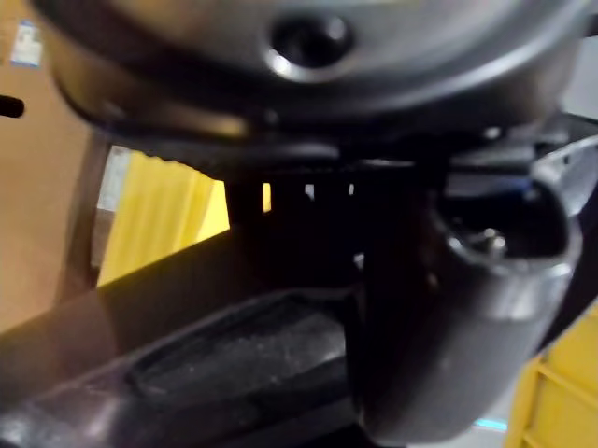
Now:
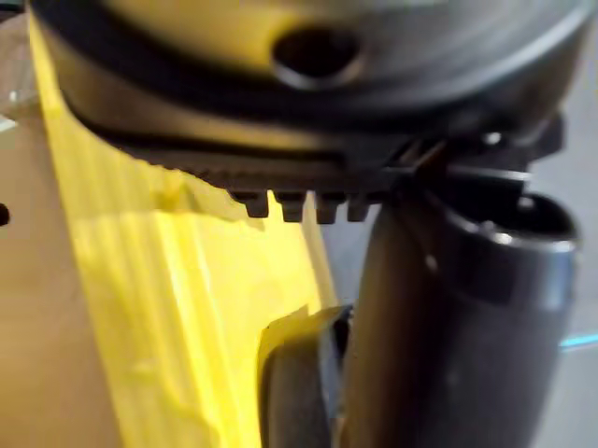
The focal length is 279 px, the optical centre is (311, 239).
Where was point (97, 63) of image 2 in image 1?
on the gripper
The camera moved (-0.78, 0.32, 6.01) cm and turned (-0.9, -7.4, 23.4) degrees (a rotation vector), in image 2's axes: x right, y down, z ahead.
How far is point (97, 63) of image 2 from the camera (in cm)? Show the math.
Same point in image 1: it moves with the camera, so can't triangulate
Estimated depth ≈ 4.2 cm
